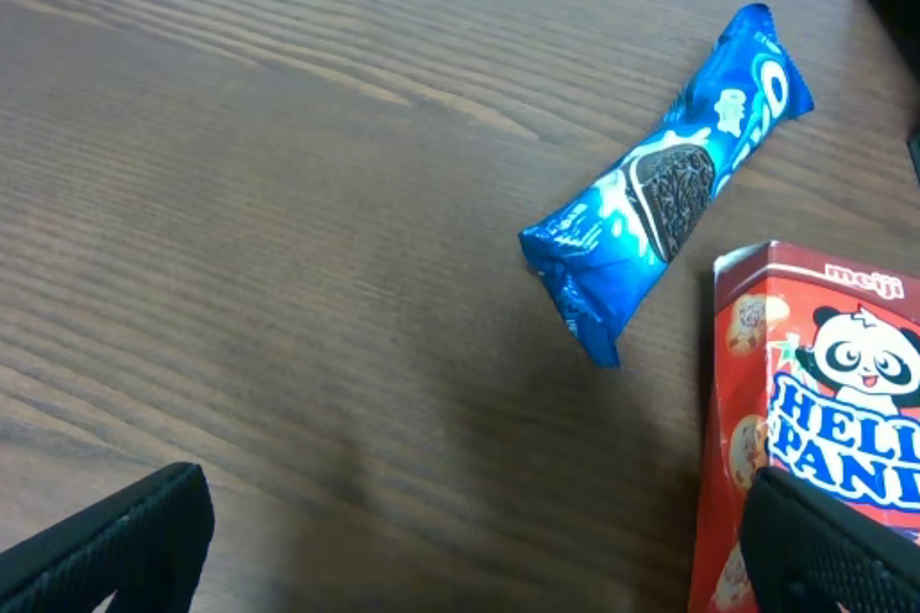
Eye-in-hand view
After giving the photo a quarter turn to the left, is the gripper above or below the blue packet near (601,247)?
Below
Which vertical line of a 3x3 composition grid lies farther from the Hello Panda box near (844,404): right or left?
Left
